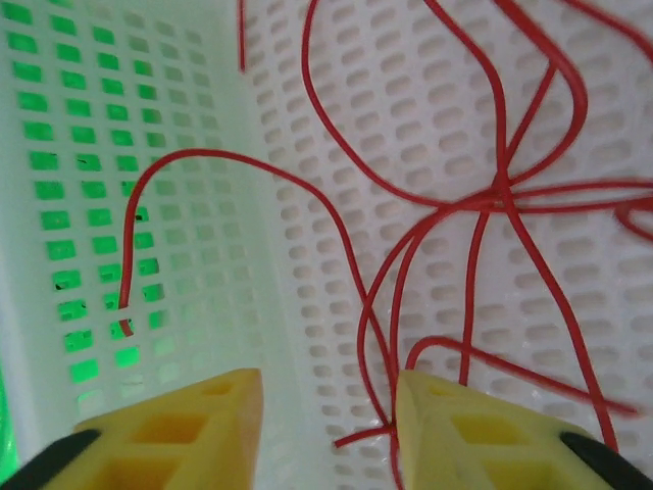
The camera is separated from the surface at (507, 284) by 14.6 cm.
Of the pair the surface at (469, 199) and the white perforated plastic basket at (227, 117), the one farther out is the white perforated plastic basket at (227, 117).
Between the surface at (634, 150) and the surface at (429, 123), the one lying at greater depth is the surface at (429, 123).
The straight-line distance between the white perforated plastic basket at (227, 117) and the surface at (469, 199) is 11.6 cm.
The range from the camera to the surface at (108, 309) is 14.0 cm.
